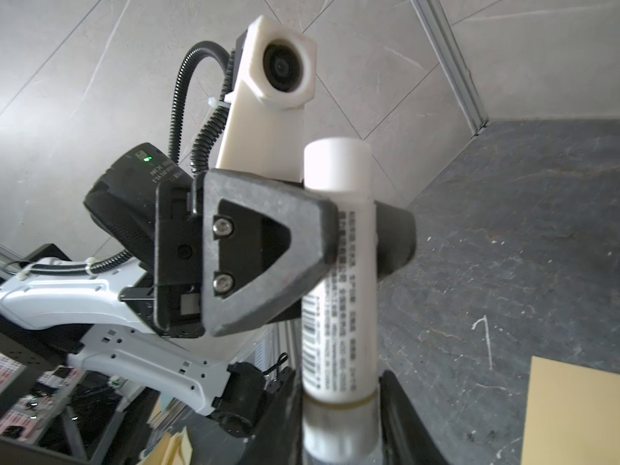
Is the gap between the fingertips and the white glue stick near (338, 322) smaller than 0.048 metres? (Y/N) Y.
